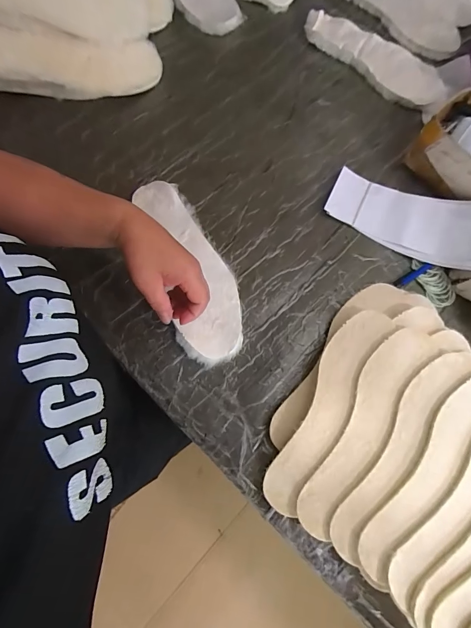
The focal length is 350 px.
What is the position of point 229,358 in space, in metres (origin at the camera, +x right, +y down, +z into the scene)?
(-0.008, 0.058, 0.456)

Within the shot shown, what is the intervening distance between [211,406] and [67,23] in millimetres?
564

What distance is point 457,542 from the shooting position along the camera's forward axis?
14.12 inches

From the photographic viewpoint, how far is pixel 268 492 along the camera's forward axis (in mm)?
407

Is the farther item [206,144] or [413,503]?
[206,144]

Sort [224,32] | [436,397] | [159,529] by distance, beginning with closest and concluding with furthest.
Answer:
[436,397] < [224,32] < [159,529]

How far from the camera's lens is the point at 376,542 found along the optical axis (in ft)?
1.19

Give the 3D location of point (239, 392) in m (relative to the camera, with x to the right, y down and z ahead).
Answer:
(0.005, 0.103, 0.450)

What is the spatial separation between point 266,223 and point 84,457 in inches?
15.62

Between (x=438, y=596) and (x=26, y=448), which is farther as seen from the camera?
(x=438, y=596)

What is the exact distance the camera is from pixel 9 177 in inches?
13.82

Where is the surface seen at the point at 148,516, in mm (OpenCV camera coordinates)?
(-219, 511, 872)

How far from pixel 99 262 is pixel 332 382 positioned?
349 millimetres

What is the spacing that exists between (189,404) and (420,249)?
1.330 ft

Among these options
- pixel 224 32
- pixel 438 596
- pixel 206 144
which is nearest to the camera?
pixel 438 596

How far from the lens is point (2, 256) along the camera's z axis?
0.942 ft

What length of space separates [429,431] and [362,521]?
0.411 feet

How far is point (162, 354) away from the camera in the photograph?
453 millimetres

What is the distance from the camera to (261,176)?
548 mm

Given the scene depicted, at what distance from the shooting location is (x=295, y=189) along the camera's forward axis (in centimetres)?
54.9

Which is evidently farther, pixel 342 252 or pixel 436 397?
pixel 342 252

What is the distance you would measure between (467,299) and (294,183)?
309mm

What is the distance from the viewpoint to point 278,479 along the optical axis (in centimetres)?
40.5
